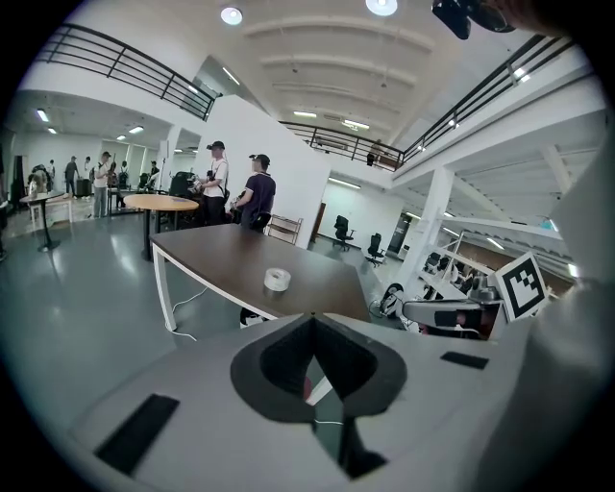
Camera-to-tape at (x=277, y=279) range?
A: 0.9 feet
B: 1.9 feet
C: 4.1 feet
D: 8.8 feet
B
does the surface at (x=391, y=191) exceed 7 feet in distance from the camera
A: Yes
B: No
A
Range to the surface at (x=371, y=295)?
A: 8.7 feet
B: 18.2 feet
A
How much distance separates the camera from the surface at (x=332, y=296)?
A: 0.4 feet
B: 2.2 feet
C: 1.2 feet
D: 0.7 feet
B
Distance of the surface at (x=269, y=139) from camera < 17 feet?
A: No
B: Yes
B
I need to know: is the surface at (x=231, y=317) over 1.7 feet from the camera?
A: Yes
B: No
A
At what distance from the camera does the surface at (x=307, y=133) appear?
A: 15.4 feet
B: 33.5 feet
A
